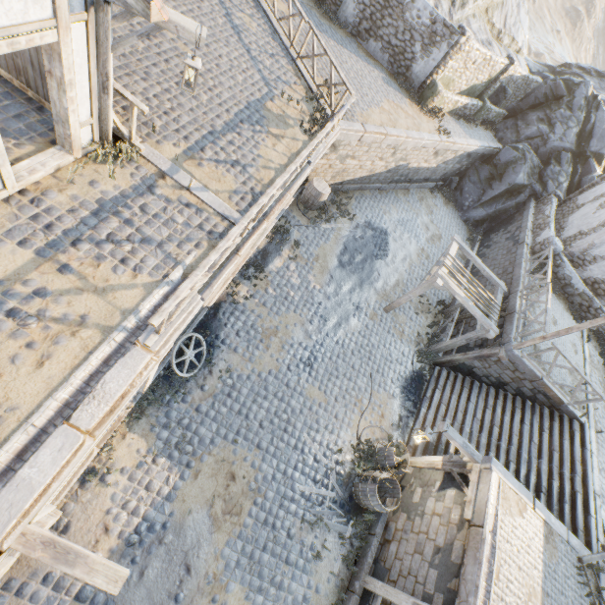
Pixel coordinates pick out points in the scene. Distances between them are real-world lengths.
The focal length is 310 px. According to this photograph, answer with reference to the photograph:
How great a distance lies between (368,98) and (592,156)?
52.5 ft

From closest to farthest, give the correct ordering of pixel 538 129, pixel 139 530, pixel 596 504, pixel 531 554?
pixel 139 530 < pixel 531 554 < pixel 596 504 < pixel 538 129

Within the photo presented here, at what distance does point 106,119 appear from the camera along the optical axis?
617 cm

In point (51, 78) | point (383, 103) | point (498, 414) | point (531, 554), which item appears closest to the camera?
point (51, 78)

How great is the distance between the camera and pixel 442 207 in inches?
814

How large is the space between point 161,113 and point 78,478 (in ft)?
28.4

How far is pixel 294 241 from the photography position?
496 inches

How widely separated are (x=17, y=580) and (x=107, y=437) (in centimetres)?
262

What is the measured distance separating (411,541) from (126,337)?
879 centimetres

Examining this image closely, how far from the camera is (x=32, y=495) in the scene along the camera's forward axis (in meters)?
3.92

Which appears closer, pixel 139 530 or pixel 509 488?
pixel 139 530

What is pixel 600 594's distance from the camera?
7909 millimetres

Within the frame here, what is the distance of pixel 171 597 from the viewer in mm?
6615

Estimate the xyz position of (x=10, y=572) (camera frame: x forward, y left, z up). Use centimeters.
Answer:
(574, 539, -498)

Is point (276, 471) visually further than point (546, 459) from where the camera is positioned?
No

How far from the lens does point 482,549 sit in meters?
6.90

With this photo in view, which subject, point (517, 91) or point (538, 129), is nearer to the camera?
point (538, 129)

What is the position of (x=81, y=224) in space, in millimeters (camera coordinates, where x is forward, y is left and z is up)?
(5777, 4053, 1419)

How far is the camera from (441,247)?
1840 cm

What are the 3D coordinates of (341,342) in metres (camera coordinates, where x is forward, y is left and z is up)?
(11.80, -1.45, -1.51)

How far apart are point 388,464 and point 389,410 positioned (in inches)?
90.1

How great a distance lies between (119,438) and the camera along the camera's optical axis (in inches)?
290

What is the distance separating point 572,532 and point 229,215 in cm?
1314
